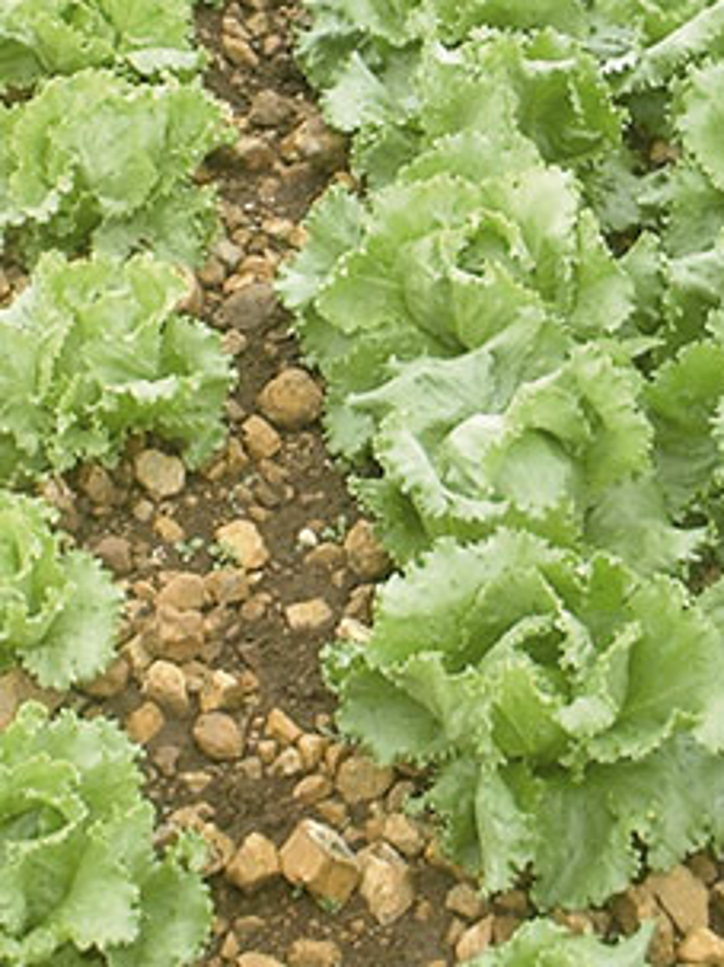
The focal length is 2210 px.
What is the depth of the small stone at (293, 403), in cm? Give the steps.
Edges: (255, 398), (323, 398)
Physical size ≈ 14.3 cm
Apparent size = 323 − 255 = 68 px
Depth = focal length × physical size ÷ apparent size = 2210 × 14.3 ÷ 68 = 464.8 cm
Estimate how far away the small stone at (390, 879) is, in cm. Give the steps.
Edges: (386, 845), (386, 925)
Physical size ≈ 13.8 cm
Apparent size = 925 − 845 = 80 px
Depth = focal length × physical size ÷ apparent size = 2210 × 13.8 ÷ 80 = 381.2 cm
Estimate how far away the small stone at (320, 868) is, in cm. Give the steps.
Edges: (285, 840), (358, 886)
Physical size ≈ 14.8 cm
Apparent size = √((358 − 285)² + (886 − 840)²) = 86 px
Depth = focal length × physical size ÷ apparent size = 2210 × 14.8 ÷ 86 = 380.3 cm
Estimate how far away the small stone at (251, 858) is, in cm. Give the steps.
Edges: (251, 833), (251, 891)
Physical size ≈ 10.1 cm
Apparent size = 891 − 833 = 58 px
Depth = focal length × physical size ÷ apparent size = 2210 × 10.1 ÷ 58 = 384.8 cm
